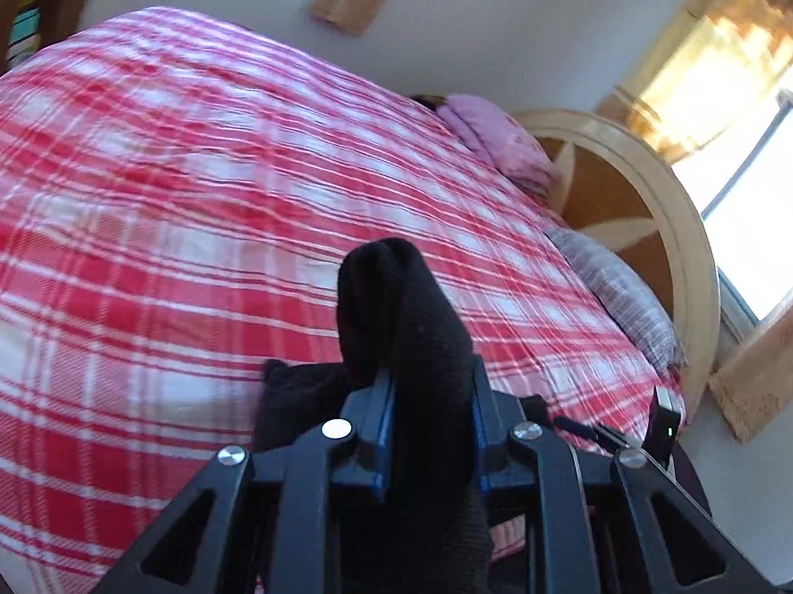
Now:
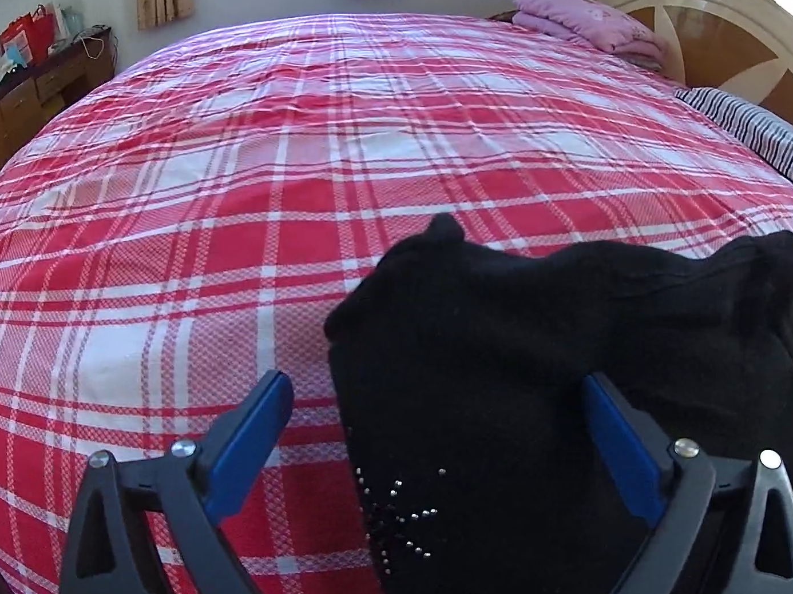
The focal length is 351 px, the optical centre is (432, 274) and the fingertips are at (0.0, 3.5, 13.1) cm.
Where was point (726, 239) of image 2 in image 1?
[520, 376]
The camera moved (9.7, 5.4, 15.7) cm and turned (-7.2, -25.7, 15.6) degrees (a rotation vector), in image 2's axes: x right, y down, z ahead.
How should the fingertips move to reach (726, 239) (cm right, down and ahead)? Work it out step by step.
In image 1: (520, 376)
Lens distortion: too large to triangulate
Depth ≈ 21.3 cm
Right of the camera ≈ 24.2 cm
Down from the camera ≈ -2.8 cm
Offset = (right, down, depth) - fingertips = (24.2, -2.8, 21.3) - (0.0, 3.5, 13.1) = (24.2, -6.3, 8.2) cm
Would closing now pinch that exact spot? no
